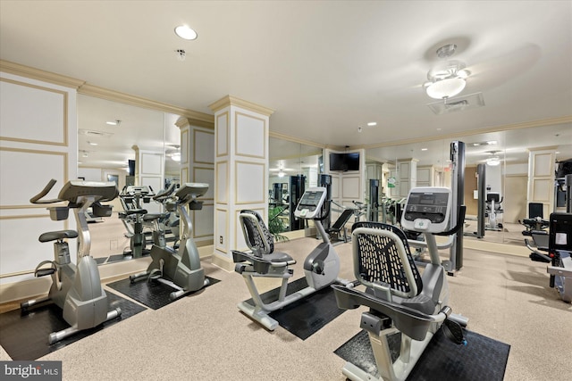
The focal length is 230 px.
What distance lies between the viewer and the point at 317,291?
3041 mm

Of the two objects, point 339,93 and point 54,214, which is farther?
point 339,93

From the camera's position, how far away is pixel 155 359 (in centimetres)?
180

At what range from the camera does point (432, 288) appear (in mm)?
1819

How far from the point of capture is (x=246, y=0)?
5.68 feet

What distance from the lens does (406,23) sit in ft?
6.37

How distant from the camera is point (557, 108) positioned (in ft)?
12.7

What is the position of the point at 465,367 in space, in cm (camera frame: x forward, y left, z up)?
(174, -135, -133)

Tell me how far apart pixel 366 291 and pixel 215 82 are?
3.02 m

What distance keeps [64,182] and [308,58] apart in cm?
338

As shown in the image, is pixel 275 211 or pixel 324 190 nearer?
pixel 324 190

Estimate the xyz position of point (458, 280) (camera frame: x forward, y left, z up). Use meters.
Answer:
(3.43, -2.57, -1.35)

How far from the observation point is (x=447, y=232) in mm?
1804

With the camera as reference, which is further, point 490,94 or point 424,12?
point 490,94

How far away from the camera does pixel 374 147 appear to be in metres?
7.14

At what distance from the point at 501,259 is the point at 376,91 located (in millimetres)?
4265

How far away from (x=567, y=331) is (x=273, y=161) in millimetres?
5810

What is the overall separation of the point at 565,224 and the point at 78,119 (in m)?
6.47

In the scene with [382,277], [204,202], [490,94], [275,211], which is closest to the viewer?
[382,277]

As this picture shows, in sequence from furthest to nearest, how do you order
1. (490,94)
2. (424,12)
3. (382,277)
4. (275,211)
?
(275,211), (490,94), (424,12), (382,277)

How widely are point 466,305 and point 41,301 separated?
480 centimetres

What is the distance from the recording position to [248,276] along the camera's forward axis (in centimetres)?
231

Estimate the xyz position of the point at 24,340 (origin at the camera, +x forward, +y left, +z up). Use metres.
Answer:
(2.00, 2.27, -1.31)
